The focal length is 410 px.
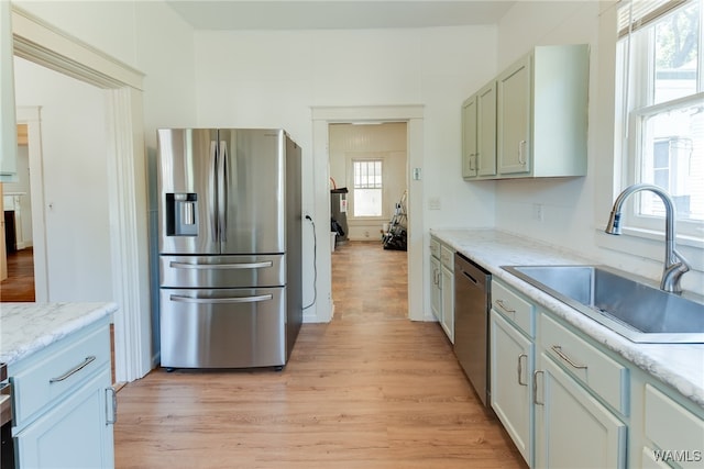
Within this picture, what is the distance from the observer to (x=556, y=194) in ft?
8.81

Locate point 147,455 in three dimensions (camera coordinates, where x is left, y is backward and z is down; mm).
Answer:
(998, -2018, 1081)

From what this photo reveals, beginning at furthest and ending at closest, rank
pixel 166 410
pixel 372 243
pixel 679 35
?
pixel 372 243
pixel 166 410
pixel 679 35

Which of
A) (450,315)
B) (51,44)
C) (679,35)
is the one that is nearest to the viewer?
(679,35)

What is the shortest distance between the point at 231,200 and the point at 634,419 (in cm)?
244

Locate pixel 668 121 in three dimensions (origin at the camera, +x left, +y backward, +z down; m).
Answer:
(-1.38, -1.81, -0.50)

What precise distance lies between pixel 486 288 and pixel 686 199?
909 mm

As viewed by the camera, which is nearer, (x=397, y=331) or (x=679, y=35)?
(x=679, y=35)

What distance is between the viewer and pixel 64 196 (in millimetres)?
3895

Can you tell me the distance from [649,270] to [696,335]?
0.83 meters

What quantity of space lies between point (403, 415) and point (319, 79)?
295 centimetres

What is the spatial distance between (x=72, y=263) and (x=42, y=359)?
3.36m

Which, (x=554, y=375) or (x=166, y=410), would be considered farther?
(x=166, y=410)

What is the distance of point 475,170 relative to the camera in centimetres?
344

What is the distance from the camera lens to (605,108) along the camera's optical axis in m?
2.12

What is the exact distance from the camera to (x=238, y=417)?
7.67 ft

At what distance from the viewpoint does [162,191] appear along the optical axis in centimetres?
279

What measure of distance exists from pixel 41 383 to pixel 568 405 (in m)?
1.57

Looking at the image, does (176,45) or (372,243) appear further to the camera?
(372,243)

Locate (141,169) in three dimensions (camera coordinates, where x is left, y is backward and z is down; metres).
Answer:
(1.45, -2.83, -0.45)

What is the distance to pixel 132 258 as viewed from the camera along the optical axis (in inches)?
109

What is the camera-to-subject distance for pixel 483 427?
7.21 feet

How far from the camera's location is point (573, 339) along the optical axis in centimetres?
131
